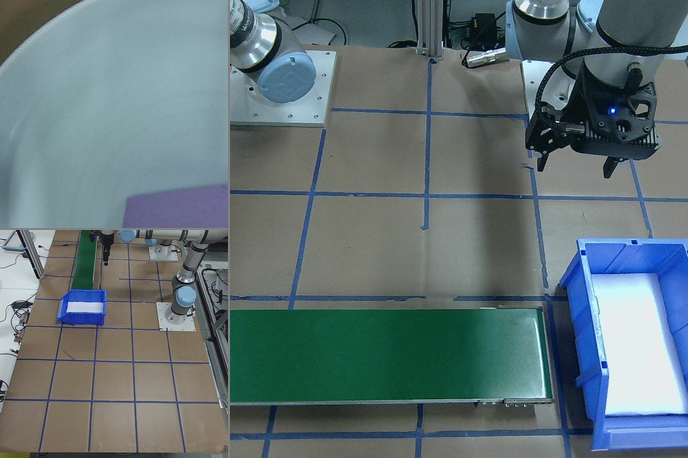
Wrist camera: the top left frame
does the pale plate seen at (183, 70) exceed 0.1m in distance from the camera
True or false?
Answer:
true
